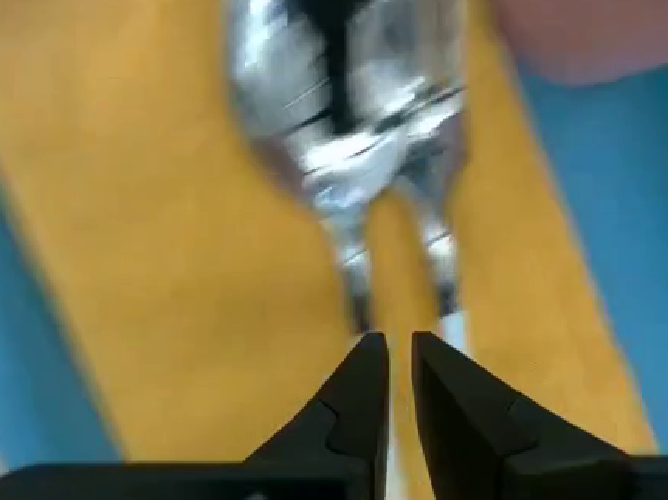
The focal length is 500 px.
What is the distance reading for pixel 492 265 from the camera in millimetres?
134

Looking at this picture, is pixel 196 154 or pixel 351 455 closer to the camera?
pixel 351 455

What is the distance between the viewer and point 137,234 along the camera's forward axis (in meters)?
0.121

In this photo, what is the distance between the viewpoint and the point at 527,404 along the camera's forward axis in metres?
0.070

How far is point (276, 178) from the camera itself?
124 millimetres

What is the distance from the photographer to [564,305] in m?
0.138

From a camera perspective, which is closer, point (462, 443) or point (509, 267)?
point (462, 443)

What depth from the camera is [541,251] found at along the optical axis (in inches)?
5.35

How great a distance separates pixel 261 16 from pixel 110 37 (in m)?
0.037

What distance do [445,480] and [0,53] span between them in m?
0.131

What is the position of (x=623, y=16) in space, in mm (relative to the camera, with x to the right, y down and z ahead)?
(60, -48, 102)

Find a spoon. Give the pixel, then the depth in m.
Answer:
(343, 70), 0.116 m

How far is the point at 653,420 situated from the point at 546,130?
0.303 feet

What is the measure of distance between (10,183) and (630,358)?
0.560ft

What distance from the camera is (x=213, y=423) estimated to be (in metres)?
0.125

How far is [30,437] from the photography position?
0.118 m

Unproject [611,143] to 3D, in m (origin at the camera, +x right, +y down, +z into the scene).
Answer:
(0.081, -0.031, 0.144)

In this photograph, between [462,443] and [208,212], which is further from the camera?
[208,212]
